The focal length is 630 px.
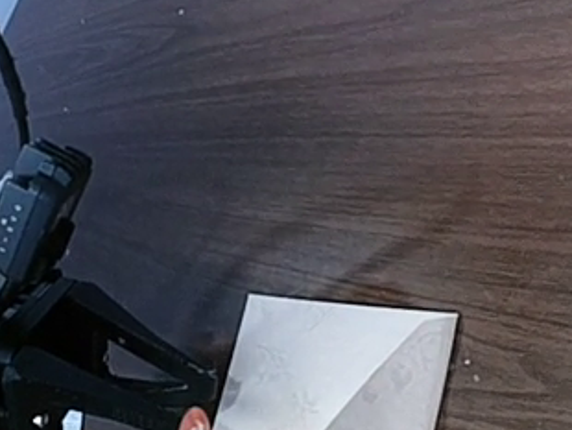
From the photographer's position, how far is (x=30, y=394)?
0.22 meters

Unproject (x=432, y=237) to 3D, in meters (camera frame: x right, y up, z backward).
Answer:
(0.063, -0.010, -0.263)

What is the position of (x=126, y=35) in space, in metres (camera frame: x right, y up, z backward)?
(-0.132, 0.150, -0.499)

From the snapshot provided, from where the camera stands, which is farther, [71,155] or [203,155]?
[203,155]

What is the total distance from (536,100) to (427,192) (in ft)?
0.21

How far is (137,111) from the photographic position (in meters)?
0.44

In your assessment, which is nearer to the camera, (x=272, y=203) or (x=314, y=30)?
(x=272, y=203)

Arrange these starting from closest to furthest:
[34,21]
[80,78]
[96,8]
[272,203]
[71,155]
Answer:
[71,155]
[272,203]
[80,78]
[96,8]
[34,21]

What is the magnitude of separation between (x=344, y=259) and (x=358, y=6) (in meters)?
0.15

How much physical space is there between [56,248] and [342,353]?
12.8 centimetres

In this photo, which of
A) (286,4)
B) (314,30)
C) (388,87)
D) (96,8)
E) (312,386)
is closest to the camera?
(312,386)

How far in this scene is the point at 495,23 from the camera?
0.918 feet

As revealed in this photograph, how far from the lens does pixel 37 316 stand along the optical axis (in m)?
0.25

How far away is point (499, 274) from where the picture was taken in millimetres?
239

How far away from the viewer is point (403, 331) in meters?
0.25

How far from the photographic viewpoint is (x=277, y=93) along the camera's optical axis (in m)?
0.36

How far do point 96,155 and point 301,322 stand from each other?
24.4 centimetres

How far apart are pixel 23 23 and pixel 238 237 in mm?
523

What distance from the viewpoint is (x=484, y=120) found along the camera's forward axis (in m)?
0.27

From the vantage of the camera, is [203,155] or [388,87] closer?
[388,87]

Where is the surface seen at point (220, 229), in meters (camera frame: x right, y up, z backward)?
(-0.036, -0.008, -0.344)

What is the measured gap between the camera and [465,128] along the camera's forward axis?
0.27 meters

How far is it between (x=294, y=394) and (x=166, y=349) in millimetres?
60
